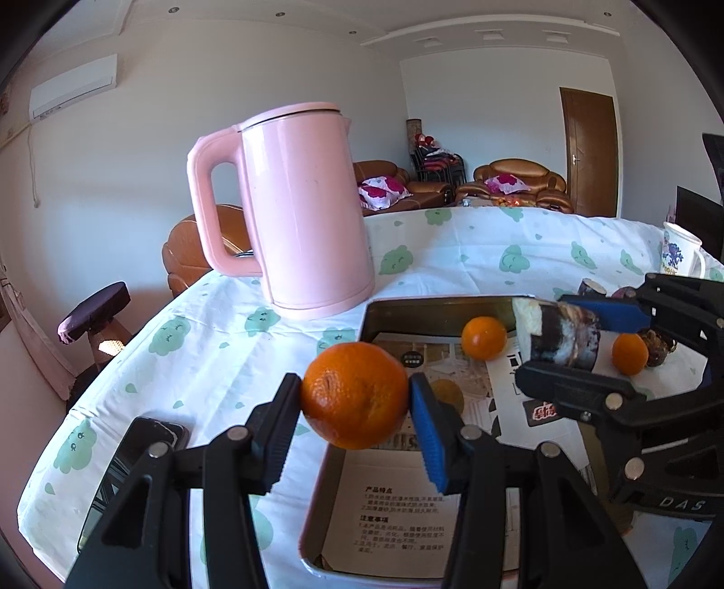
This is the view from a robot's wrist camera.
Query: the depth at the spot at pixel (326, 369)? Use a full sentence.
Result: Seen from the camera, the spot at pixel (326, 369) lies at a depth of 10.6 centimetres.
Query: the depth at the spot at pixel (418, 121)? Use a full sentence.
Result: Seen from the camera, the spot at pixel (418, 121) lies at a depth of 373.4 centimetres.
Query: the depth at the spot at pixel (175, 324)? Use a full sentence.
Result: Seen from the camera, the spot at pixel (175, 324) lies at a depth of 28.6 centimetres.
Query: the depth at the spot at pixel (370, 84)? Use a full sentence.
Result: Seen from the camera, the spot at pixel (370, 84) lies at a depth of 299.7 centimetres.
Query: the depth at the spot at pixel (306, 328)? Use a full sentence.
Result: Seen from the camera, the spot at pixel (306, 328) lies at a depth of 29.1 centimetres.
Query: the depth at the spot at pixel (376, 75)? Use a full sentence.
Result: Seen from the camera, the spot at pixel (376, 75) lies at a depth of 301.4 centimetres.
